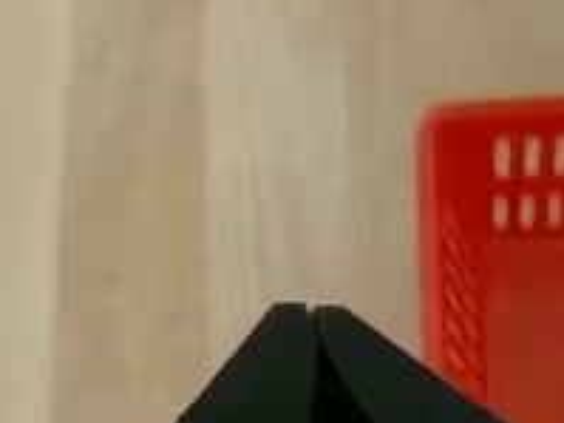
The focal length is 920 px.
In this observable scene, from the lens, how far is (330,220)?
0.273 metres

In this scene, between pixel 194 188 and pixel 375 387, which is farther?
pixel 194 188

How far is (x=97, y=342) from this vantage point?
27.0 cm

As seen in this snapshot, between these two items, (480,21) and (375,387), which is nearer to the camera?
(375,387)

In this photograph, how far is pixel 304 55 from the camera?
29.8 centimetres

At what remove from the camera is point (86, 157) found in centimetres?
29.6

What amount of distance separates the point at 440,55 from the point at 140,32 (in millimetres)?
102

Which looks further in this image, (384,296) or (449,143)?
(384,296)

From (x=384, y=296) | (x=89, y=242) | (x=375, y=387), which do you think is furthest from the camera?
(x=89, y=242)

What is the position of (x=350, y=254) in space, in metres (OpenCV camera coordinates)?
(0.019, 0.012, 0.267)

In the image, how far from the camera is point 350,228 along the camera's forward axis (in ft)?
0.888

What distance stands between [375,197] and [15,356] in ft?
0.385

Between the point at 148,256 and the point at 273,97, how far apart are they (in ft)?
0.211

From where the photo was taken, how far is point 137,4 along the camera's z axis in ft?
1.043

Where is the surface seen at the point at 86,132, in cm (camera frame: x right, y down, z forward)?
(-6.5, -2.6, 30.0)

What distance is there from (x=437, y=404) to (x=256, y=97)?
223 millimetres

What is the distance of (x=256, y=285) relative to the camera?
0.268 metres

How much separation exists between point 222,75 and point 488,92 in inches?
3.32

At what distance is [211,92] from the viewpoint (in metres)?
0.298

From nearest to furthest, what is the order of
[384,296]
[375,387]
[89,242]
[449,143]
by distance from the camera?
[375,387], [449,143], [384,296], [89,242]

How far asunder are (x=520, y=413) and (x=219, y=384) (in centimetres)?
17.5

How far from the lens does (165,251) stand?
278mm

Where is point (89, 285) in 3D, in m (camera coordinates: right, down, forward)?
(-0.059, 0.022, 0.277)
